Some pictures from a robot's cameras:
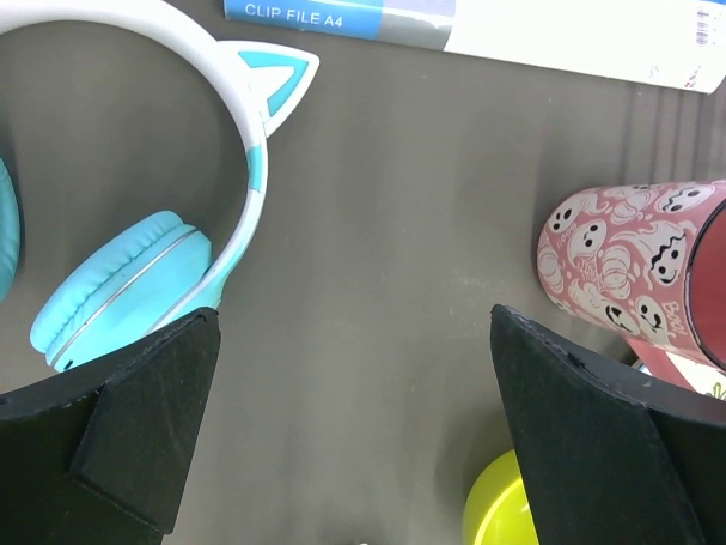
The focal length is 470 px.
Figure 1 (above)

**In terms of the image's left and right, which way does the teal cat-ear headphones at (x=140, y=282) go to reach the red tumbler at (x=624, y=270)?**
Right

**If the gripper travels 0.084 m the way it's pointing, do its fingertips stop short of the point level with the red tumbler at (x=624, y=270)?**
Nope

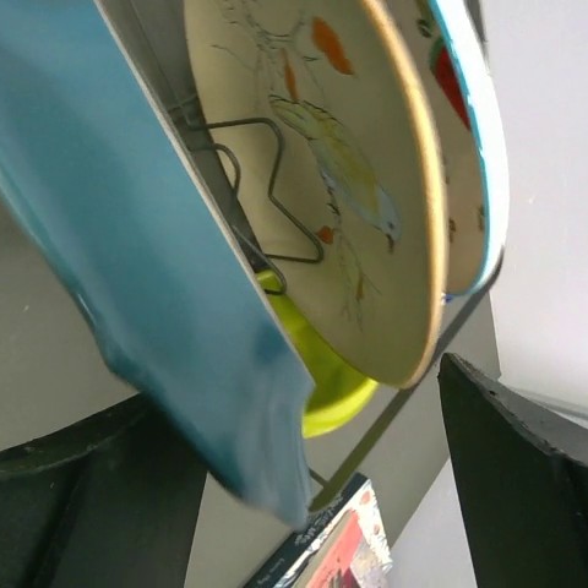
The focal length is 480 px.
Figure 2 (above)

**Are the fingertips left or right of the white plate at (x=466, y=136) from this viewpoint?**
Left

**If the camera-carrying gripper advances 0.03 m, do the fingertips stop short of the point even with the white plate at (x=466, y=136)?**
Yep

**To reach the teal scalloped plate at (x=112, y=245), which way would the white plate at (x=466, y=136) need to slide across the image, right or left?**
Left

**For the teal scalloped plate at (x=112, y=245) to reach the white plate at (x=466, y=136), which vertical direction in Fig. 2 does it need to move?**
Up

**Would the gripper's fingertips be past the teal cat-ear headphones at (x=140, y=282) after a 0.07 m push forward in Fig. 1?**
Yep

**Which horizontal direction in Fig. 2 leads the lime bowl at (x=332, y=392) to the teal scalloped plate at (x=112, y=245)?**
Left

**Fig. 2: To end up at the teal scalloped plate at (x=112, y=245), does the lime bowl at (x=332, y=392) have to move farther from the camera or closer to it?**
Closer

